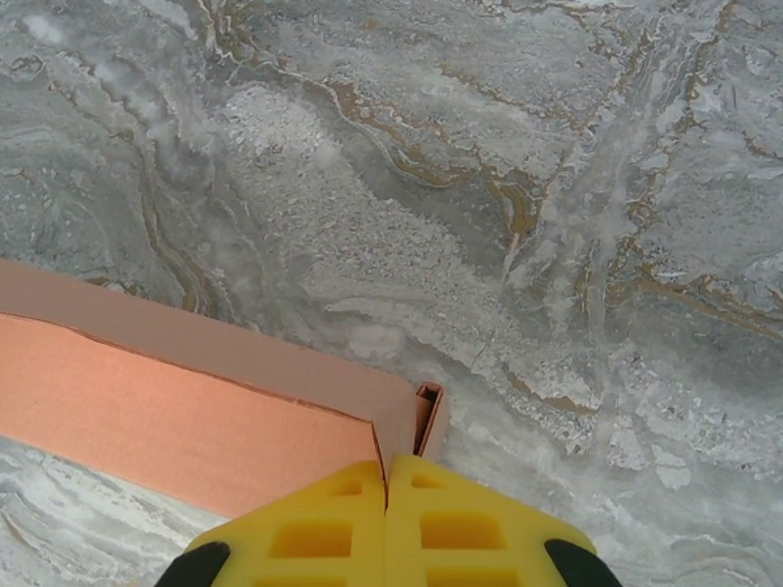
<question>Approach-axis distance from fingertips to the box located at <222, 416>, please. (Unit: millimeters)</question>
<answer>Projected onto the approach axis, the distance from the fingertips to the box located at <222, 416> comes to 29 millimeters.</answer>
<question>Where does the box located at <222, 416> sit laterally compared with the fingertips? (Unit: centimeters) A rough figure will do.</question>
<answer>With respect to the gripper tips, the lateral displacement of the box located at <222, 416> is 4 centimeters to the left.</answer>
